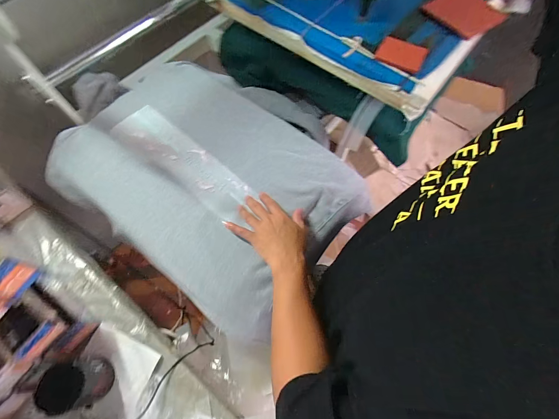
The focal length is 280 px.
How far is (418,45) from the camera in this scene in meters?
0.607

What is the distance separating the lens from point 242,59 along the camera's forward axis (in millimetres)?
755

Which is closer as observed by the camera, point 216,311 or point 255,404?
point 216,311

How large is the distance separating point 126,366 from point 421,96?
0.798 metres

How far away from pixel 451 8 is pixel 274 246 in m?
0.734

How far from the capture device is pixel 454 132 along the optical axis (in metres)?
1.787

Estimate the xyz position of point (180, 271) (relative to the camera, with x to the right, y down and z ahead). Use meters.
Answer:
(-0.180, 0.112, 0.506)

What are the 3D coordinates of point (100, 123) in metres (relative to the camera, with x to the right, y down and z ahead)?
(-0.429, -0.206, 0.667)

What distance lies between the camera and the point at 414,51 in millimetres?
603

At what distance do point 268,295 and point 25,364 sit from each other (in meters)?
0.420

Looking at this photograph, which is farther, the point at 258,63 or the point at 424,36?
the point at 258,63

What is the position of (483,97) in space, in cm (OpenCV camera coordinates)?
(129.7, -71.2, 176.4)

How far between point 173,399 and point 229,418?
116mm

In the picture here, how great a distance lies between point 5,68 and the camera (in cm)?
68.0

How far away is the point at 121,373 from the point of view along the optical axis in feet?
1.808

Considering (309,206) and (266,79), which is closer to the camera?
(309,206)

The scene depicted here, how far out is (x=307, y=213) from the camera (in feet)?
1.869

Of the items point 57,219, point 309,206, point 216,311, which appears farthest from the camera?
point 57,219

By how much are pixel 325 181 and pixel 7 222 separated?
0.748m

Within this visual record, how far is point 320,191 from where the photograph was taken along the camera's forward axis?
581mm

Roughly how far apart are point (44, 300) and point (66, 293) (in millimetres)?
109

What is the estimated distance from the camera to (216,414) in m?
0.527

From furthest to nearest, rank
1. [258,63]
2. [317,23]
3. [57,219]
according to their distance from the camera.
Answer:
[57,219]
[258,63]
[317,23]
